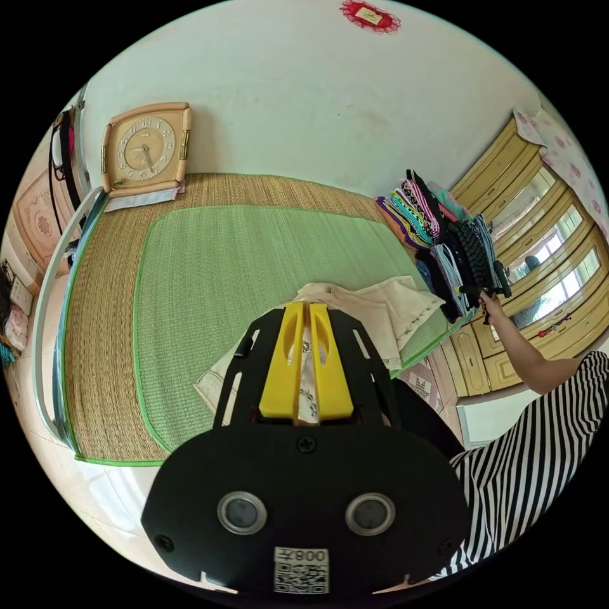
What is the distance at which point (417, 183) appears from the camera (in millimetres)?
844

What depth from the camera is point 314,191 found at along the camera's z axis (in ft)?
2.862

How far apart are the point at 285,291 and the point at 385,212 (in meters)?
0.976

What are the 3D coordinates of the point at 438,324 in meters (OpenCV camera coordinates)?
(0.652, 0.073, 0.766)

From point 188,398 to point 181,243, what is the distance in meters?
0.463

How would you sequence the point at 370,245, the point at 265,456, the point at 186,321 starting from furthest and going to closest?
the point at 370,245
the point at 186,321
the point at 265,456

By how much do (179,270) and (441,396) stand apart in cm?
223.8

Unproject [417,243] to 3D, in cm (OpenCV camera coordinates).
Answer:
(68.9, -42.1, 97.6)

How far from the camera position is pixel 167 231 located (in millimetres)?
463

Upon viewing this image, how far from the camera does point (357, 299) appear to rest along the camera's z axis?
614 millimetres

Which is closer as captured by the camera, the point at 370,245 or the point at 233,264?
the point at 233,264

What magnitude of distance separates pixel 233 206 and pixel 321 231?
0.381 meters

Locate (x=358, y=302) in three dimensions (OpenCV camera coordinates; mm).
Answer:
(173, -25, 610)

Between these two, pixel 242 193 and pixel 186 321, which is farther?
pixel 242 193

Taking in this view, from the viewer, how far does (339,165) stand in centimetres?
86.1

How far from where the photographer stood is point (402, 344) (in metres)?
0.602

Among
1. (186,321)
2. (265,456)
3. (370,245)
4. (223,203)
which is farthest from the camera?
(370,245)

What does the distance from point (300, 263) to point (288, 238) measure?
0.120m

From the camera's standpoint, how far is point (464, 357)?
1.454 meters

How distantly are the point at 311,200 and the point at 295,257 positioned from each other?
17.34 inches

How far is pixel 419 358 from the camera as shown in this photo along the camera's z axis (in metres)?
0.652

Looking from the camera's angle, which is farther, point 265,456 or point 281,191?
point 281,191

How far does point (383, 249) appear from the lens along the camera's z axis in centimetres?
86.5
